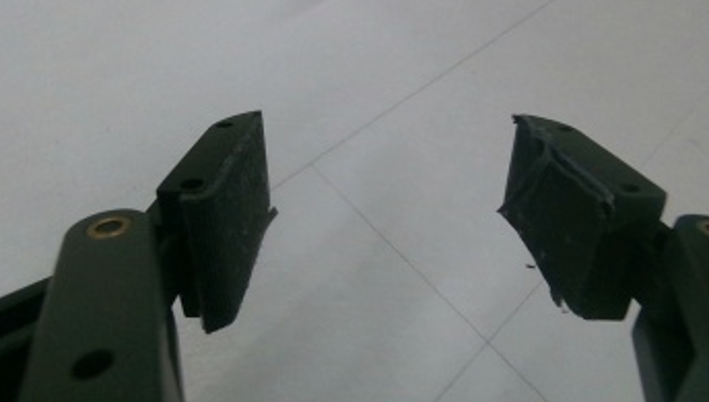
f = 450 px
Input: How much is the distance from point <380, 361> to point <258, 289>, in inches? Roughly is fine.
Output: about 2 in
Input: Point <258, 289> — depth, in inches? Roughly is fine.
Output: about 6 in
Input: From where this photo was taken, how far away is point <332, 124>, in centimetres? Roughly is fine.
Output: about 19 cm
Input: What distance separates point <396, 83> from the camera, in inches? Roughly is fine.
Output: about 8 in
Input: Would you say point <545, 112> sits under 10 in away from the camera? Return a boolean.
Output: true
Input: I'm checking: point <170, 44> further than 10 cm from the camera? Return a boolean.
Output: true
